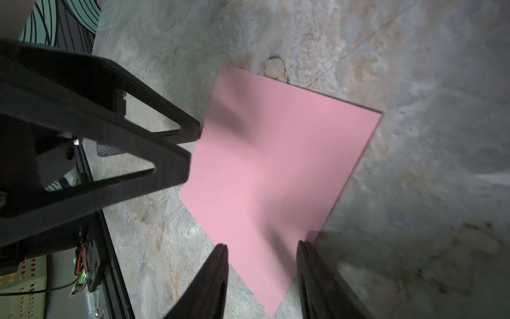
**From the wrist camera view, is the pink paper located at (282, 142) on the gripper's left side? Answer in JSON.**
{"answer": false}

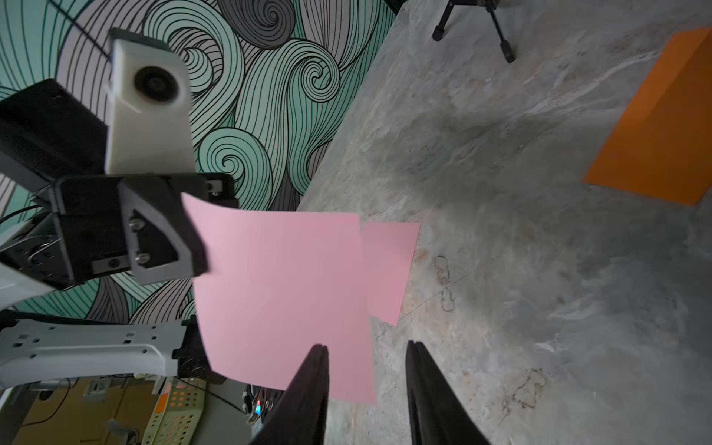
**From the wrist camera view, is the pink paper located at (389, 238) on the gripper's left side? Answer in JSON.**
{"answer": false}

